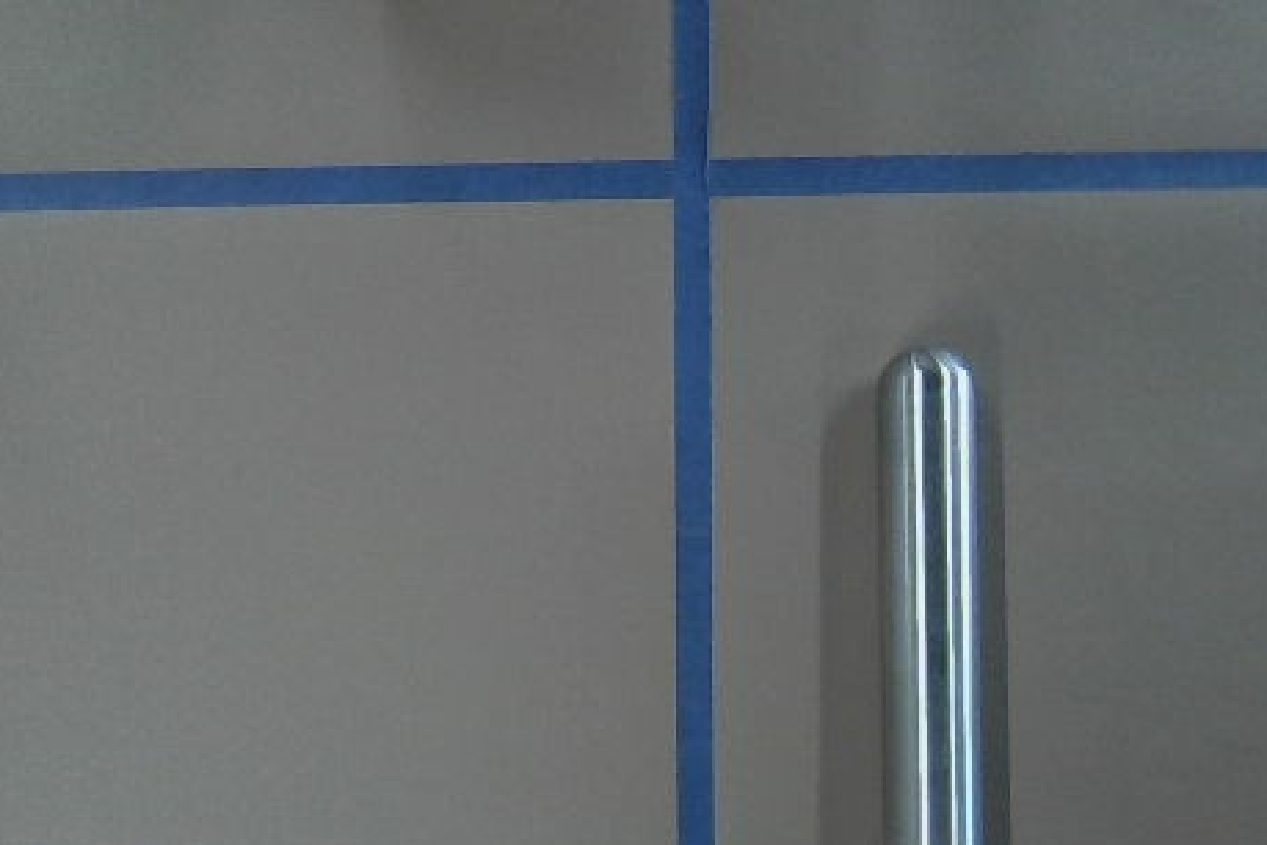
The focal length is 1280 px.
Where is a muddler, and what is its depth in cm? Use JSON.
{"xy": [939, 769], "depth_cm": 32.5}
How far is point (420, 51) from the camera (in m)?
0.338
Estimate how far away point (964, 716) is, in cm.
32.6
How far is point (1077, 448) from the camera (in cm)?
34.0
